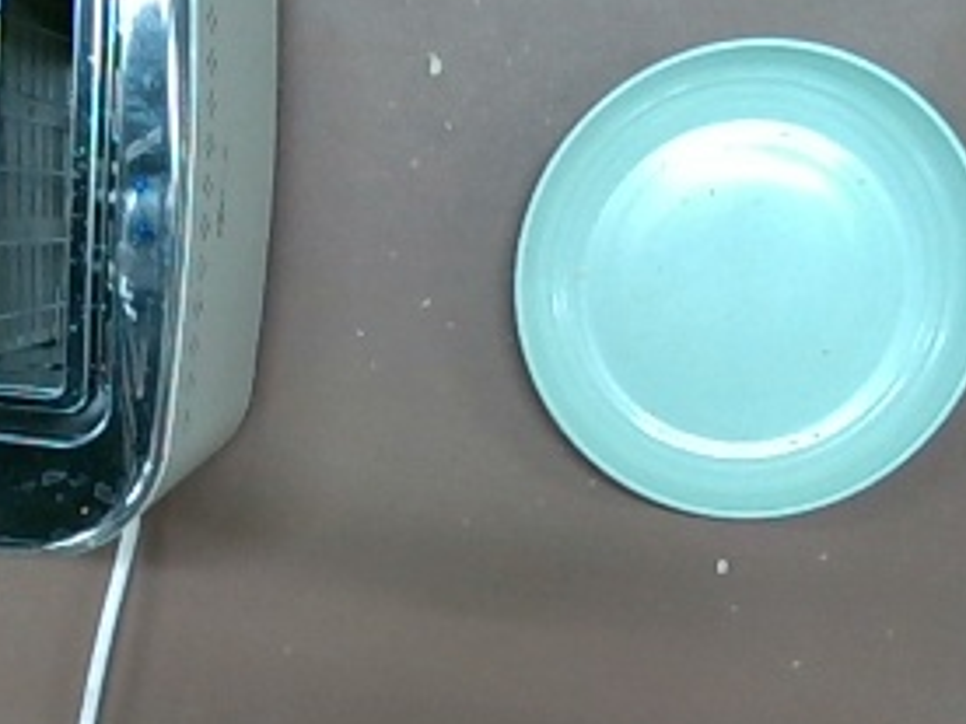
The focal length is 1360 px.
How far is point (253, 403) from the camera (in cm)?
61.1
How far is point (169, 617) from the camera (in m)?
0.634
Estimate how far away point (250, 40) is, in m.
0.501
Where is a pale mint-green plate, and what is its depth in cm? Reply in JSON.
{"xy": [761, 243], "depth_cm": 57.6}
